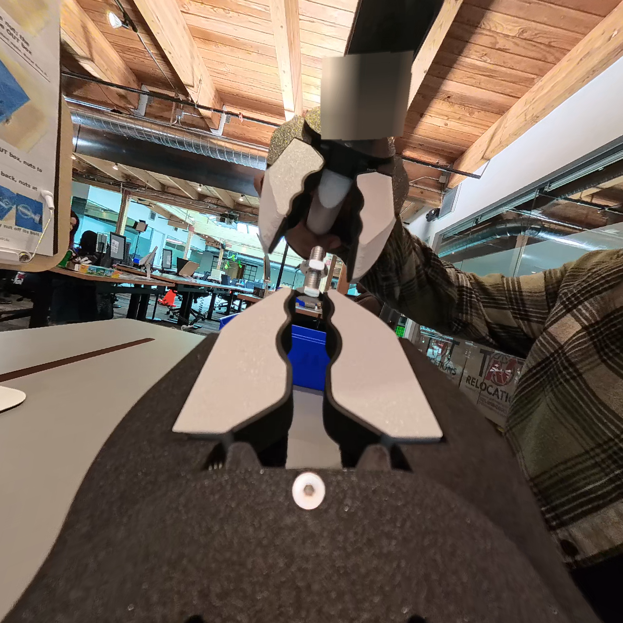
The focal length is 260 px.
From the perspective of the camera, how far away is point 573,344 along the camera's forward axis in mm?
294

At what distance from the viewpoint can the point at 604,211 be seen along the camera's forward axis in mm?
3242

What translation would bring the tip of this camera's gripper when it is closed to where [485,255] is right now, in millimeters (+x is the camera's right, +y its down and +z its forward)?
(2464, -779, 3562)

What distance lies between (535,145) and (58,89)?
349.5 cm

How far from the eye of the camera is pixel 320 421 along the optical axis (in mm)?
418

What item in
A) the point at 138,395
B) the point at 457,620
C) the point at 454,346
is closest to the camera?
the point at 457,620

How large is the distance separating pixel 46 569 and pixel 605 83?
11.055ft

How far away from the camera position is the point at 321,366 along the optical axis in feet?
1.80

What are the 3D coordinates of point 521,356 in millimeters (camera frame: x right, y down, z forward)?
(324, 69, 402)

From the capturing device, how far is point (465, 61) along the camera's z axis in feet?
8.04

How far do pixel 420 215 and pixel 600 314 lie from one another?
5164mm

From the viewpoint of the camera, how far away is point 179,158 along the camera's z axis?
4.22 metres

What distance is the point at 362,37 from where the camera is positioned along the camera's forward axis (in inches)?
6.26

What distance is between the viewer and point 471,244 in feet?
12.91

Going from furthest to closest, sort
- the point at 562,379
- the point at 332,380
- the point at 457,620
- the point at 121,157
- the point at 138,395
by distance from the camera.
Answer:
the point at 121,157
the point at 138,395
the point at 562,379
the point at 332,380
the point at 457,620

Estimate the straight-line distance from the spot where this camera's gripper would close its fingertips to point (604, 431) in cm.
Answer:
31.3

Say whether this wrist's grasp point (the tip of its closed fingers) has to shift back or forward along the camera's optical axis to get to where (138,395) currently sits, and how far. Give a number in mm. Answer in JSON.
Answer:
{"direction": "forward", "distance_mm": 217}

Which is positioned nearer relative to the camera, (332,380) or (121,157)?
(332,380)

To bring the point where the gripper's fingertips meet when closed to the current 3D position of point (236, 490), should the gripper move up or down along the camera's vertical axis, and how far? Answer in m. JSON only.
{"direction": "down", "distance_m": 0.043}

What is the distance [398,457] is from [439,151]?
15.302 ft

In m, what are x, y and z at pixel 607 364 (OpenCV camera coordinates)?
(0.294, 0.053, 0.260)

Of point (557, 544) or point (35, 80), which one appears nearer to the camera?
point (557, 544)

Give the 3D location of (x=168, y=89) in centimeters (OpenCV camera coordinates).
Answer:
(-208.7, -324.1, 380.9)

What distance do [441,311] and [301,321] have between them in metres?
1.64

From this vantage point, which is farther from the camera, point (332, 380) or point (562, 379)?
point (562, 379)

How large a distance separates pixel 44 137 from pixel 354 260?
16.27 inches

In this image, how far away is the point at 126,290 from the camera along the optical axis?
2372 millimetres
